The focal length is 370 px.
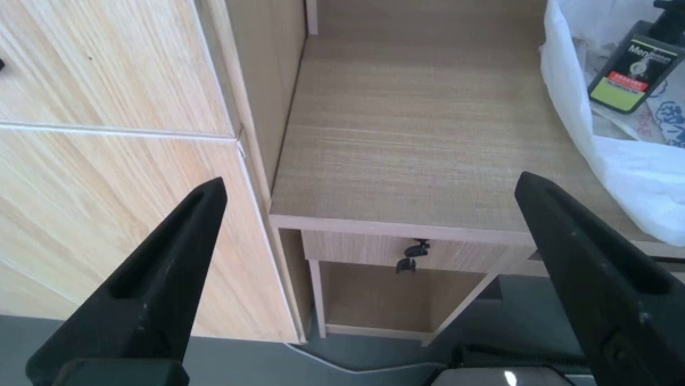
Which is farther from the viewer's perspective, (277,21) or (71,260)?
(71,260)

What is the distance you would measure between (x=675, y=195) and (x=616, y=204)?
0.186ft

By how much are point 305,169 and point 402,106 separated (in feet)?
0.524

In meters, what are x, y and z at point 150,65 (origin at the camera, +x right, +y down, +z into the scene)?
(-0.129, -0.085, 0.249)

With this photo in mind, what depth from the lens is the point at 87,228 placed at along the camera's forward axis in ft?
1.489

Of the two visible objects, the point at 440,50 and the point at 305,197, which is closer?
the point at 305,197

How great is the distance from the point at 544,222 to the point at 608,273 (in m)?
0.029

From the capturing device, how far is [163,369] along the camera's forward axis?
0.062m

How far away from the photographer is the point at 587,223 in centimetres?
10.0

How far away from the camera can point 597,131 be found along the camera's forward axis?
47.5 cm

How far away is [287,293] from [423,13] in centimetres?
51.6

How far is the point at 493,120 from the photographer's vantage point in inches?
19.00

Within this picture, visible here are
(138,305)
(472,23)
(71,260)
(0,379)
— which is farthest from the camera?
(0,379)

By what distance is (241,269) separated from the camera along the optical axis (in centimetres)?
52.5

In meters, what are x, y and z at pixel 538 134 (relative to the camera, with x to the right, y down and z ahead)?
(0.245, -0.072, 0.472)

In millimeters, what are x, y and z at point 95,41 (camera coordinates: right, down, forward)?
(-158, -97, 236)

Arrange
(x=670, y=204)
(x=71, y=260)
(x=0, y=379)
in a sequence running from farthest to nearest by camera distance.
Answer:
(x=0, y=379)
(x=71, y=260)
(x=670, y=204)

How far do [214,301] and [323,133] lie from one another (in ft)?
1.286

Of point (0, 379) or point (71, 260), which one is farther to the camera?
point (0, 379)

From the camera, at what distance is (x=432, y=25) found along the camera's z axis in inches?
23.68

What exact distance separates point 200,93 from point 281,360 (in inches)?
33.49

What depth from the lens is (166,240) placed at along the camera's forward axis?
97 millimetres

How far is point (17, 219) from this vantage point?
17.73 inches
